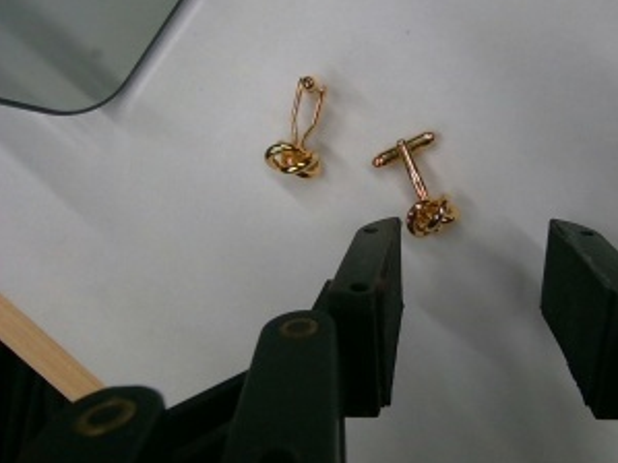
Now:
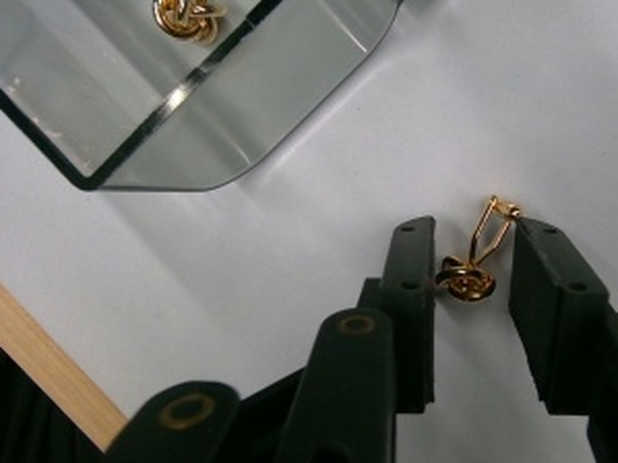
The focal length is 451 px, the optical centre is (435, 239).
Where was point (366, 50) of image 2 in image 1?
out of view
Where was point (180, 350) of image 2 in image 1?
[83, 270]
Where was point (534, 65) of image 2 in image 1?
out of view
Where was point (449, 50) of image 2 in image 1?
out of view
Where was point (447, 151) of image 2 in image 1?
[272, 56]
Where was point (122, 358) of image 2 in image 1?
[38, 285]
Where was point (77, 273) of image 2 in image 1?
out of view
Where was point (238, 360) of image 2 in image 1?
[131, 272]
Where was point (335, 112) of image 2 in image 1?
[175, 41]
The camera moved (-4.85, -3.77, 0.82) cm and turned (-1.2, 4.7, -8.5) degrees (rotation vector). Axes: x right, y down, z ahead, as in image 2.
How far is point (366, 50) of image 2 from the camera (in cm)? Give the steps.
Same point in image 1: out of view, so can't triangulate
Depth by eye ≈ 10.6 cm
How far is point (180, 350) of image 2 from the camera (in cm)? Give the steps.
Same point in image 1: (83, 270)
Lens distortion: small
Without the rotation = (83, 270) rotated by (1.2, -4.7, 8.5) degrees = (19, 203)
Shift in x = 19 - 180 = -161 px
Pixels from centre = 19 - 435 = -416 px
Depth = (focal length · move right - pixels from centre · move ahead) / shift = (451 · (-4.85) - (-416) · 0.82) / (-161) = (-2187.35 - (-341.12)) / (-161) = -1846.23 / (-161) = 11.5 cm
